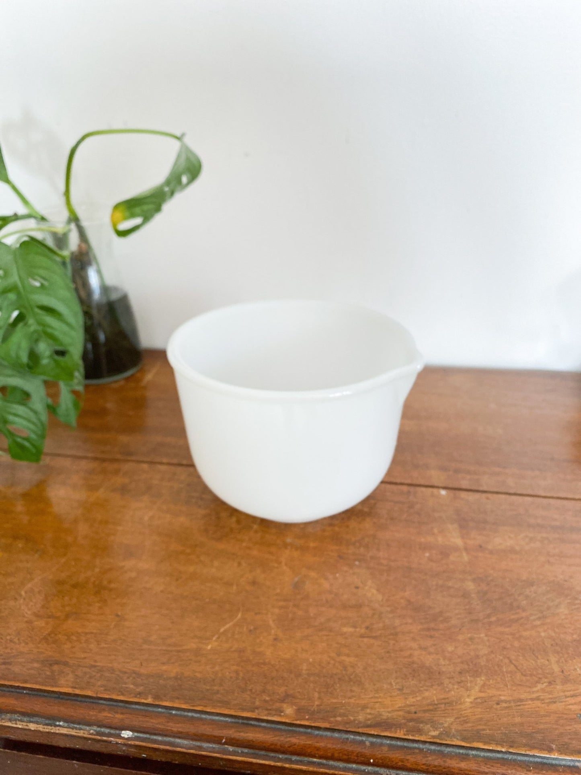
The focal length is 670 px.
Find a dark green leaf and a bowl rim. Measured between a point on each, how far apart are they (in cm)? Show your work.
Dark green leaf: pixel (157, 194), depth ≈ 47.3 cm
Bowl rim: pixel (300, 393), depth ≈ 41.6 cm
Gap in the image plane ≈ 17.2 cm
Depth gap = 47.3 - 41.6 = 5.7 cm
Distance = √(gap in the image plane² + depth gap²) = √(17.2² + 5.7²) = 18.1 cm
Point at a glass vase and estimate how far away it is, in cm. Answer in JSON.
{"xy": [103, 305], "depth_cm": 65.4}
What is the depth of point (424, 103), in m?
0.594
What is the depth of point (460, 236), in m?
0.647
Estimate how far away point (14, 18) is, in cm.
61.7
